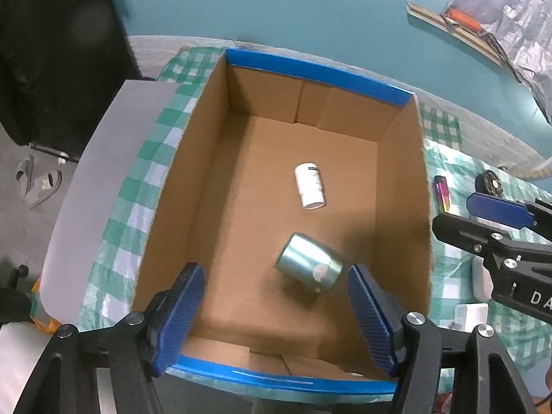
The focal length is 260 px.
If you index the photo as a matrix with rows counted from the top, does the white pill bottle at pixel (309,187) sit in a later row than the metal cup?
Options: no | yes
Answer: no
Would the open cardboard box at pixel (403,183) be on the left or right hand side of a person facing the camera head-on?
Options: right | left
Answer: left
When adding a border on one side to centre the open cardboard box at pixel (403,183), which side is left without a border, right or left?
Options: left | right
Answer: left
